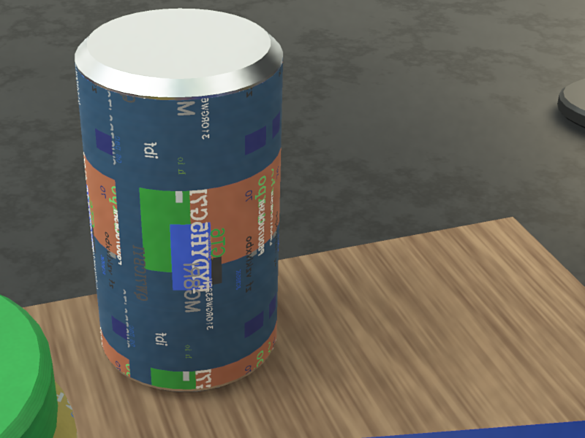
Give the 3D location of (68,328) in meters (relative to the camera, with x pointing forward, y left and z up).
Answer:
(0.388, 0.087, -0.042)

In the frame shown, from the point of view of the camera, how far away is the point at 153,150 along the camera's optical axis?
30.3 cm

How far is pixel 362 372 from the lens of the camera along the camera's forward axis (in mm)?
371

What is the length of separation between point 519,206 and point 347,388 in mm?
159

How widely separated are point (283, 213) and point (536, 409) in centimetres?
15.9

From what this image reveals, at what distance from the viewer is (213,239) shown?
0.322 m

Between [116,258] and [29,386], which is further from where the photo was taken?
[116,258]

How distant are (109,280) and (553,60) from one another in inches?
15.10

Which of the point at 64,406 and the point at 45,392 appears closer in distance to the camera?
the point at 45,392

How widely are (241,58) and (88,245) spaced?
6.39 inches

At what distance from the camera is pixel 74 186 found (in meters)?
0.481

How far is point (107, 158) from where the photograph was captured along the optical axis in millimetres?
312

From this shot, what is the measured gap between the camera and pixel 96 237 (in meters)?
0.339

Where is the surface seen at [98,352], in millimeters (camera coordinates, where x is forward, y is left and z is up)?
(376, 73, -50)

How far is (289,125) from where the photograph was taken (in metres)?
0.542

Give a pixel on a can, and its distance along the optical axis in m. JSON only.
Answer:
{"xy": [183, 193], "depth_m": 0.310}

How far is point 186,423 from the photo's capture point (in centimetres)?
34.6

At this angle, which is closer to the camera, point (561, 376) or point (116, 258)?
point (116, 258)
